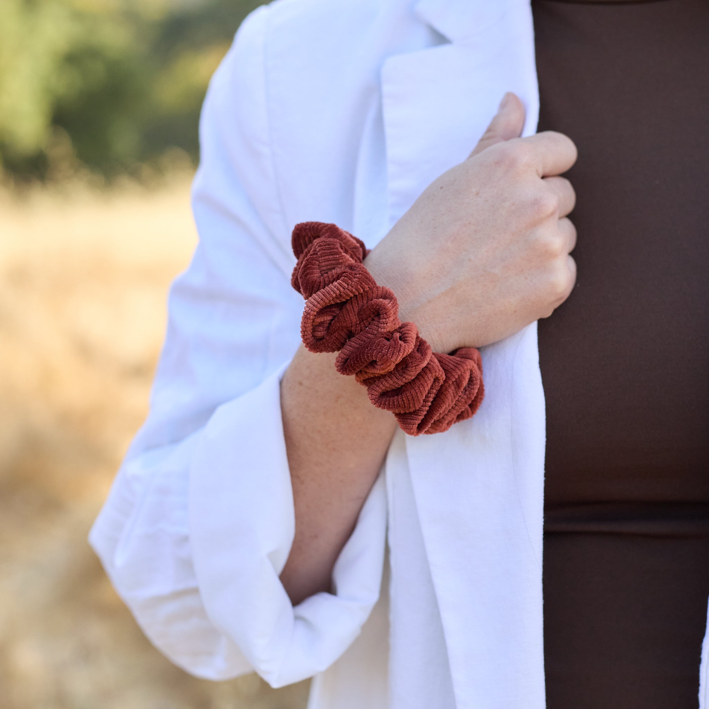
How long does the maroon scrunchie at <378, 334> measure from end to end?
approx. 11.2 cm
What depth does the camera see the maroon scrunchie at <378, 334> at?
approx. 46.6 cm
